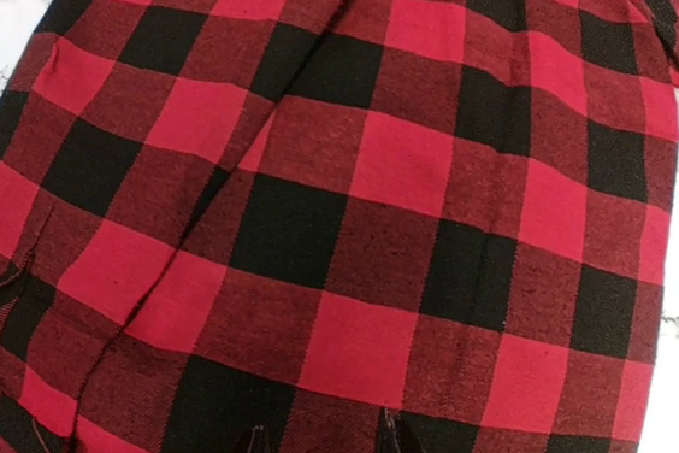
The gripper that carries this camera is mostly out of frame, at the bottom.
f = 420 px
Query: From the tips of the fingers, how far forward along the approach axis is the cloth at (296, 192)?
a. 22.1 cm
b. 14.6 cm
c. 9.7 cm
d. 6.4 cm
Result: c. 9.7 cm
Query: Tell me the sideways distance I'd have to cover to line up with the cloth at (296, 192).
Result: 0.5 cm to the left.
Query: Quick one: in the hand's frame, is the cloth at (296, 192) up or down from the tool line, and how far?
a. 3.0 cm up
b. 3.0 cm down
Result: a. 3.0 cm up
